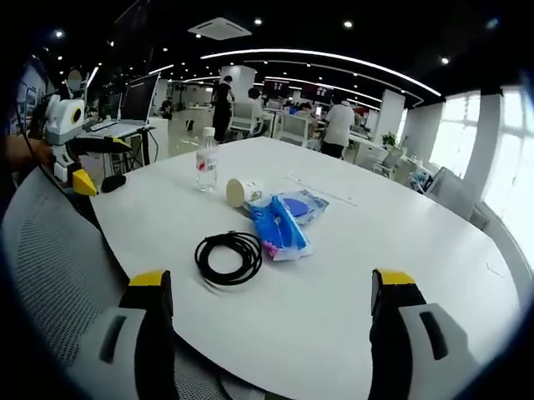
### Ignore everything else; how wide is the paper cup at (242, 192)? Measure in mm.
I'd estimate 55 mm.

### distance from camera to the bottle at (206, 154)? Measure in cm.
42.5 cm or so.

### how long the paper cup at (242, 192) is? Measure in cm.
I make the paper cup at (242, 192) about 9.4 cm.

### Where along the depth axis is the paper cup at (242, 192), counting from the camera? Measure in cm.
That's 40.7 cm.

